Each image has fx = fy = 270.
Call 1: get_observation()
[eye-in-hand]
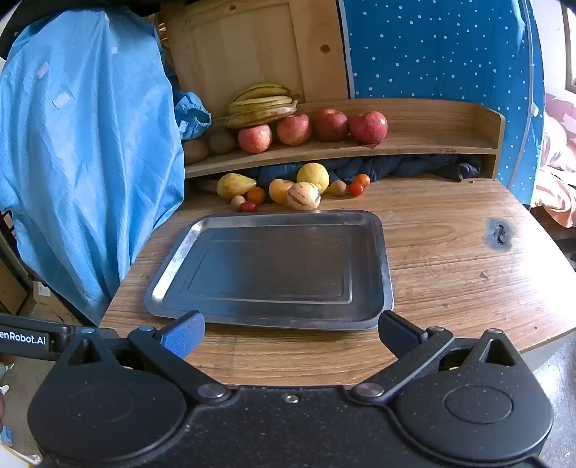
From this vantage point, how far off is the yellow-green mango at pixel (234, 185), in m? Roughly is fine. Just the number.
0.47
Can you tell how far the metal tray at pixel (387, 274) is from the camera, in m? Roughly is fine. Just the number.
0.30
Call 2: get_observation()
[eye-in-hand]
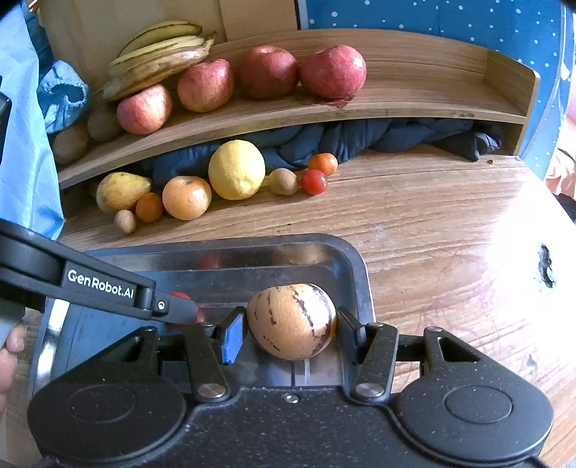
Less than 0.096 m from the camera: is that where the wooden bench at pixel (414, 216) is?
no
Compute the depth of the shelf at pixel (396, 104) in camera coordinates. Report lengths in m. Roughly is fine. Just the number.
0.24
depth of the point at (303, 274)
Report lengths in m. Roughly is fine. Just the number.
0.21
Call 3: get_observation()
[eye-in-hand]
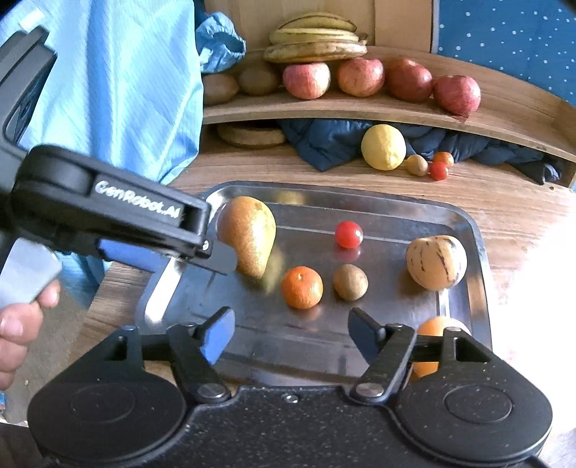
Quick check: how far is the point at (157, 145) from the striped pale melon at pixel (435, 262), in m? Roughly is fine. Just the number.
0.33
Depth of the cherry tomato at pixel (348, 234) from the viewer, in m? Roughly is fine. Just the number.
0.24
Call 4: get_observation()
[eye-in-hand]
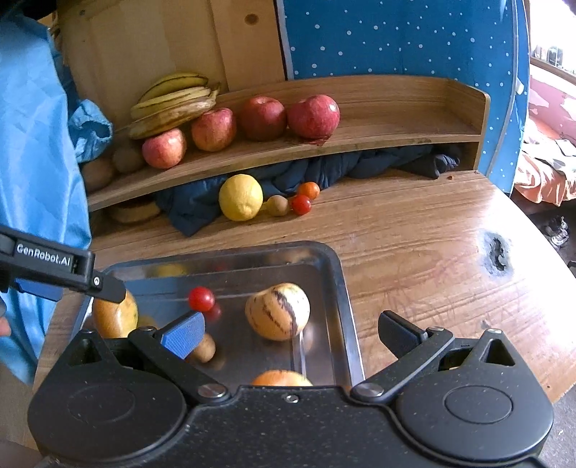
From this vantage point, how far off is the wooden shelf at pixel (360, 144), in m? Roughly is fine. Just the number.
0.34
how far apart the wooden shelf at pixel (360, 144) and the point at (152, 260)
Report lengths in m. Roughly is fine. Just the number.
0.31
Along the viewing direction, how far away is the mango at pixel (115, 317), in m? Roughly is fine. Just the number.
0.21
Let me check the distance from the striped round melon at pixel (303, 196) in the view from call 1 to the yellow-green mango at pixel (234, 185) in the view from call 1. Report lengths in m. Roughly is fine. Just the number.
0.14
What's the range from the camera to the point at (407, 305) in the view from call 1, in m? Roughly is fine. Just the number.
0.27
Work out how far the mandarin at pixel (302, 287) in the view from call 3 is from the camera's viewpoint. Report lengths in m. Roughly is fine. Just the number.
0.20
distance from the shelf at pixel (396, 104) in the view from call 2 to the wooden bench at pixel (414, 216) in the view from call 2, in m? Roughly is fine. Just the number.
0.12
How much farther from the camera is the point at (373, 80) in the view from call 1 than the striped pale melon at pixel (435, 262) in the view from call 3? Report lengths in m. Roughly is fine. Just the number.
0.27
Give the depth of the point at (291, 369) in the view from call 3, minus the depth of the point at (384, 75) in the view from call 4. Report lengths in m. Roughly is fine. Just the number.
-0.18
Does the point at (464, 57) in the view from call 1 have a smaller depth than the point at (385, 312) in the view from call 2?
no
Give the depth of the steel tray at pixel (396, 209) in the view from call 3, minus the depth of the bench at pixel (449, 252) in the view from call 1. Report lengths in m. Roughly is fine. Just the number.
-0.05
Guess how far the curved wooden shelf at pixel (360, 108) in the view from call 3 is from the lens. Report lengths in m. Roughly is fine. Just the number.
0.31
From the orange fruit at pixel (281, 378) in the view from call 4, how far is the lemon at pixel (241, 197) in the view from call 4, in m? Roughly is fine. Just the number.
0.22
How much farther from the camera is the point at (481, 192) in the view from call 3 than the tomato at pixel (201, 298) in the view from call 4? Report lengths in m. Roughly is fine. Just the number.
0.04
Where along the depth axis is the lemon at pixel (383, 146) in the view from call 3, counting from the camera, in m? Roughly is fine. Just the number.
0.29
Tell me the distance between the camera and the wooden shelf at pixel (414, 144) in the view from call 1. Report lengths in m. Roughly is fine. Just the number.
0.44
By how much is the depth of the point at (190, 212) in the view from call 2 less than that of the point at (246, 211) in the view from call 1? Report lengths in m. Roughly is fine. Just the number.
0.21
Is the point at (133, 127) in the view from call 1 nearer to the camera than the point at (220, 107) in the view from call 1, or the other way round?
point at (133, 127) in the view from call 1
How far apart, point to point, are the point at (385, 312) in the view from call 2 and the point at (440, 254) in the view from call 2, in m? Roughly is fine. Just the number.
0.08
